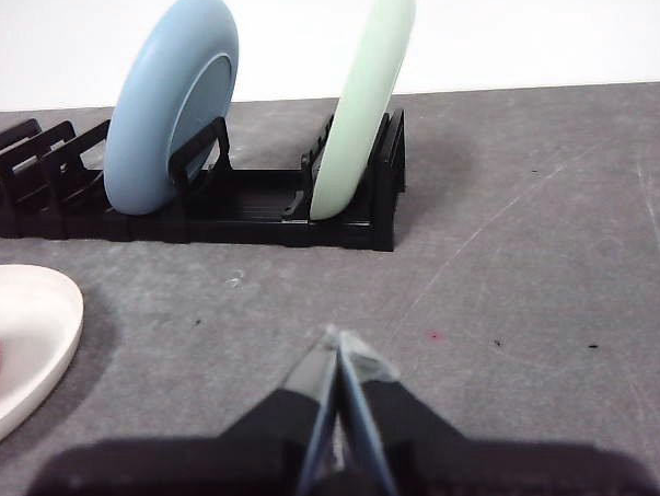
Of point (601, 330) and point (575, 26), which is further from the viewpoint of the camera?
point (575, 26)

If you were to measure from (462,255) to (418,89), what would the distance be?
17.64 inches

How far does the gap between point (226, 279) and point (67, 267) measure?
0.474 ft

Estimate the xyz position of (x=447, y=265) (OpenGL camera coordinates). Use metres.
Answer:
(0.088, -0.013, -0.367)

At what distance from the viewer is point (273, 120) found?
69.8 cm

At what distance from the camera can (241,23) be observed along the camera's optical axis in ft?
2.458

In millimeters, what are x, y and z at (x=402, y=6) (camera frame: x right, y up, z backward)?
(46, 155, -317)

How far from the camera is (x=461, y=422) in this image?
0.828ft

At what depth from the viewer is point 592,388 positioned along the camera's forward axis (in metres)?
0.260

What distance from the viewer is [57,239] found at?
1.520 ft

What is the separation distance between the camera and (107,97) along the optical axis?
85.1cm

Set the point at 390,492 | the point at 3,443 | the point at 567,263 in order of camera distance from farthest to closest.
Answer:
the point at 567,263 > the point at 3,443 > the point at 390,492

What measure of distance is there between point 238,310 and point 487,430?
0.598ft

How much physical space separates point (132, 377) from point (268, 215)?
7.72 inches

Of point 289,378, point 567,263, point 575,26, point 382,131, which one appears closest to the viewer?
point 289,378

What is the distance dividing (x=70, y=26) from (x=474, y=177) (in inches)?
27.51

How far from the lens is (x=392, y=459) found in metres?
0.069

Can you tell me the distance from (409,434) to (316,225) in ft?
1.057

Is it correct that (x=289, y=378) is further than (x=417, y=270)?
No

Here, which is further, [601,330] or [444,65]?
[444,65]

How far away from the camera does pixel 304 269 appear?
38.1 cm

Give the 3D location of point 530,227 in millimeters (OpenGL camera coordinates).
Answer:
(163, 17, -399)

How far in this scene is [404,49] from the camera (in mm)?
330
